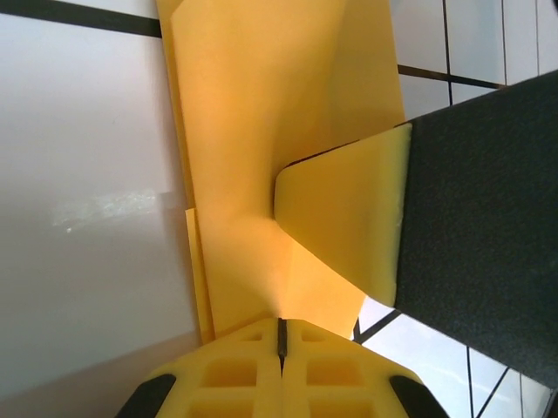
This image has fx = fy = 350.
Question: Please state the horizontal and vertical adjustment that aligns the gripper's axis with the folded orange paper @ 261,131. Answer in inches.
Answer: 0.2 in left, then 2.0 in up

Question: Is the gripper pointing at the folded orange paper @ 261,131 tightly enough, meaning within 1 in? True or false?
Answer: false

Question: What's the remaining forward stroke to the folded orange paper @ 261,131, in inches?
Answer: 0.9 in

